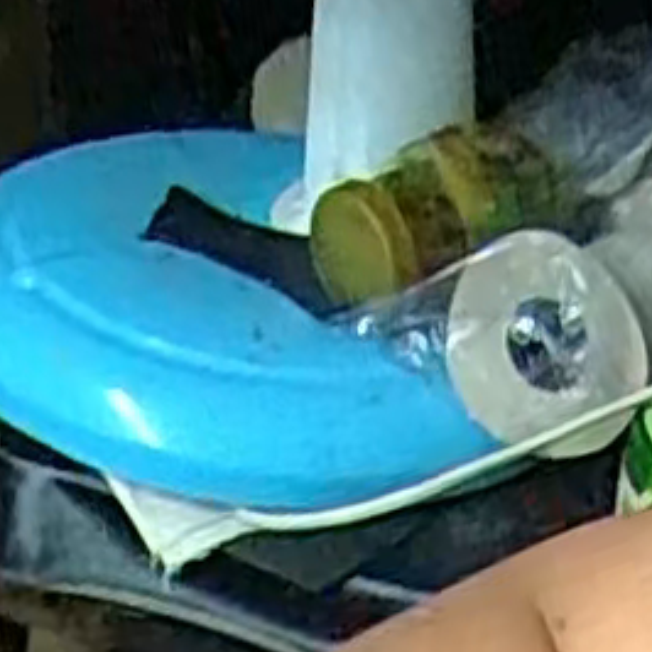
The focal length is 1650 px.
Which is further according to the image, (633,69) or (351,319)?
(633,69)

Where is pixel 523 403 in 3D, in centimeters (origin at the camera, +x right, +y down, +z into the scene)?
(7.4, 2.9, 61.7)

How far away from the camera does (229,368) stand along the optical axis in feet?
2.113

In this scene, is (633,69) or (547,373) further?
(633,69)

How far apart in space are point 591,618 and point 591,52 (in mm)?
514

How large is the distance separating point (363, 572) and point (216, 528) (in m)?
0.058

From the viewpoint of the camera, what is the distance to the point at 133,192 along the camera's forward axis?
29.91 inches

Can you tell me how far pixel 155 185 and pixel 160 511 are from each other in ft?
0.662

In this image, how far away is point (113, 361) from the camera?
2.135ft

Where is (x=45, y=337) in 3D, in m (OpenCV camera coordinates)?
(-0.110, 0.005, 0.659)

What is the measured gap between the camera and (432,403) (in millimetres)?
627

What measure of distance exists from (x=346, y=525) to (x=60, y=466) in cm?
12.1

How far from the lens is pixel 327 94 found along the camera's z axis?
724 millimetres

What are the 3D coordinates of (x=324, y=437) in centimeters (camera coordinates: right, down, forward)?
(0.0, 4.2, 62.3)

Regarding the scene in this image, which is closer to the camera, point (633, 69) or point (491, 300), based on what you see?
point (491, 300)

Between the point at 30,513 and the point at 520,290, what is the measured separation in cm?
21.5

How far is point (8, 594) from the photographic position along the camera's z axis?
66.9 centimetres

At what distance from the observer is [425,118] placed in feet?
2.642

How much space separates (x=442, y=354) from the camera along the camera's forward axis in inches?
25.02

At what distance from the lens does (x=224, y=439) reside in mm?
626

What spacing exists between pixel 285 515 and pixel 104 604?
0.310 ft
